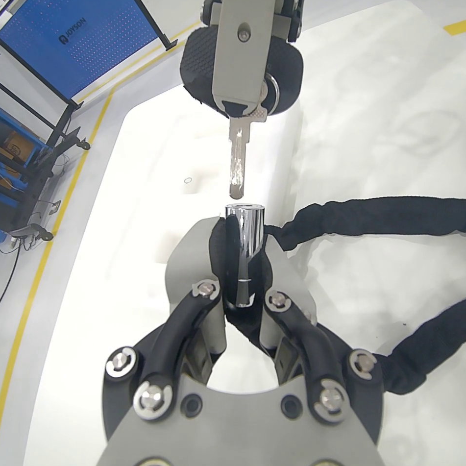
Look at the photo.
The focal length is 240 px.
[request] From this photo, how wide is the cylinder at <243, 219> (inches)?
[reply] ~0.6 in
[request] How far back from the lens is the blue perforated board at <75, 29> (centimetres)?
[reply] ~224.8 cm
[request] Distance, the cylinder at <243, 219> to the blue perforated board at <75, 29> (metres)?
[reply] ~3.561 m
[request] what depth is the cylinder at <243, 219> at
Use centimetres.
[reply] ~11.1 cm
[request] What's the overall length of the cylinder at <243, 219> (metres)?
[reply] ~0.048 m
